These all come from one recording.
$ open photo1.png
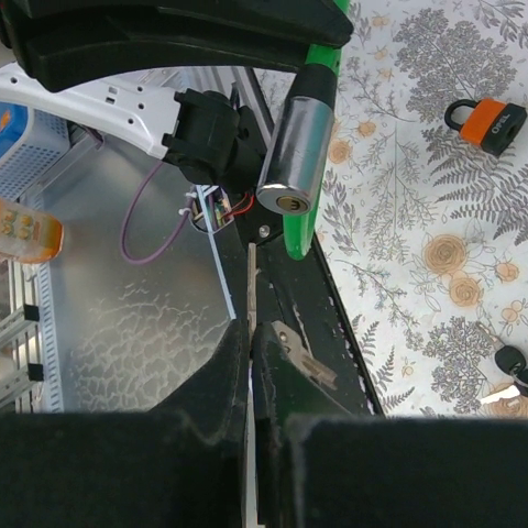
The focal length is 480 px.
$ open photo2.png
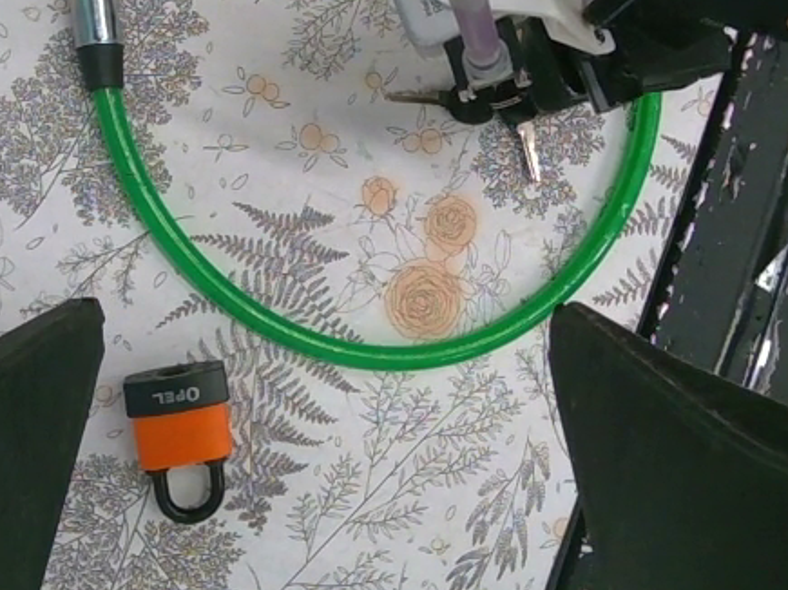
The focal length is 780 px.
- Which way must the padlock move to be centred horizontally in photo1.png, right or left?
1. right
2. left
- 2.
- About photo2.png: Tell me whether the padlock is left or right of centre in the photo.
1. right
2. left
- 2.
